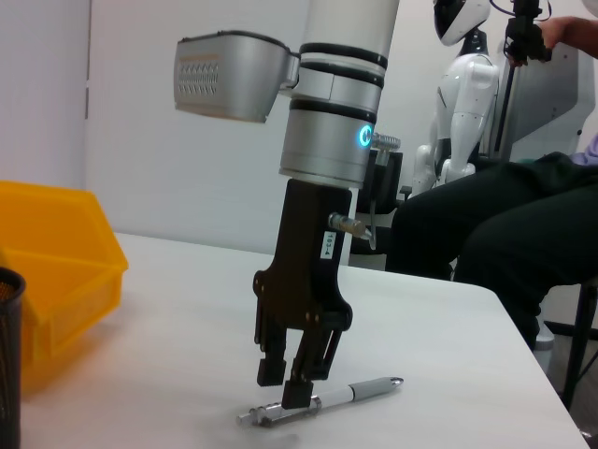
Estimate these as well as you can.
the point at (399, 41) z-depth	252.6 cm
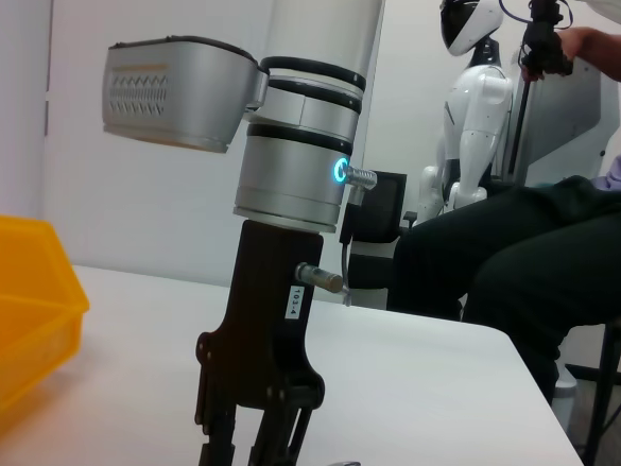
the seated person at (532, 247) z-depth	102.5 cm
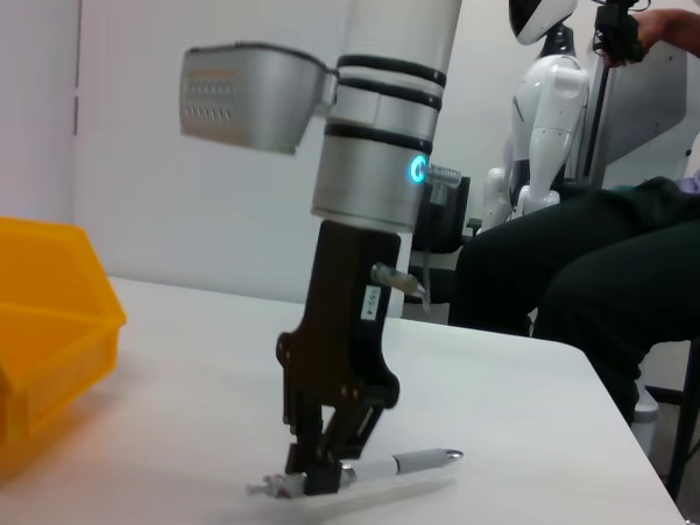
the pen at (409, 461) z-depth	42.6 cm
